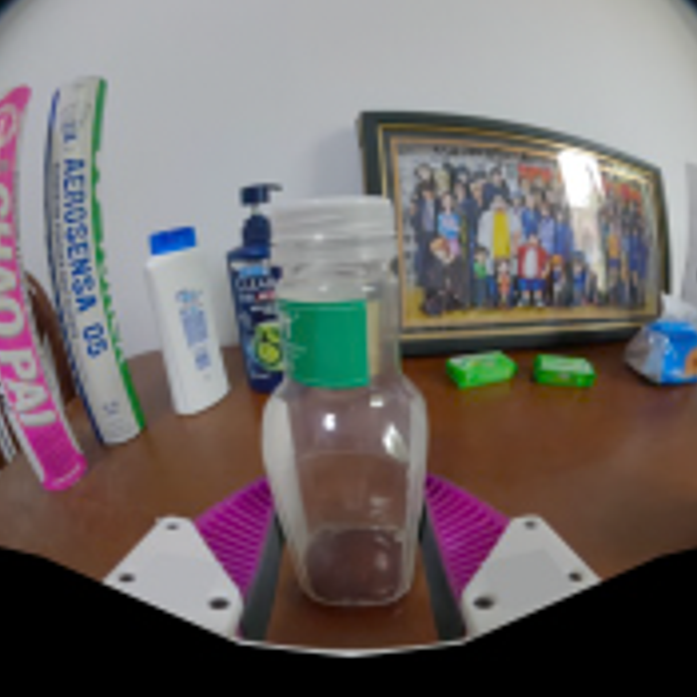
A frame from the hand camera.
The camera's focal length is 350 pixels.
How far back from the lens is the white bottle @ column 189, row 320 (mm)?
333 mm
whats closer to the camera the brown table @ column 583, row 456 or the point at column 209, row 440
The brown table @ column 583, row 456
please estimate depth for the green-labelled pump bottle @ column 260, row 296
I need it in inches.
13.9 in
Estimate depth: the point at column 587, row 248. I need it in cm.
44.1 cm
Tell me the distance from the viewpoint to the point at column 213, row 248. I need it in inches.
19.7 in
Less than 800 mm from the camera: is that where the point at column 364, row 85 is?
Yes
